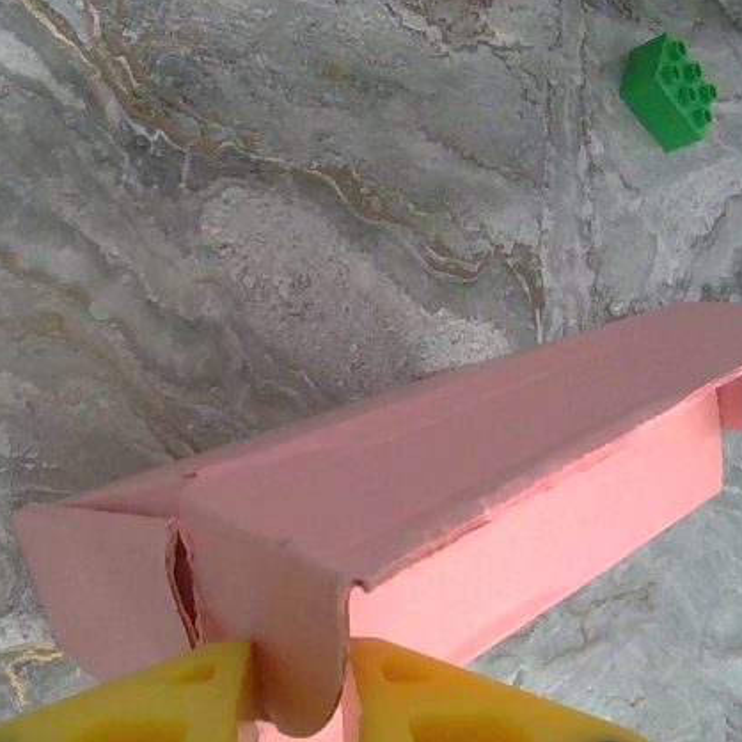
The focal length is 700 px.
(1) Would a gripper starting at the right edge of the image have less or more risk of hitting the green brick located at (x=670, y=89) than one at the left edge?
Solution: more
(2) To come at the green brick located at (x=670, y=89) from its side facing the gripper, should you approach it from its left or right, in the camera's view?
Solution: left
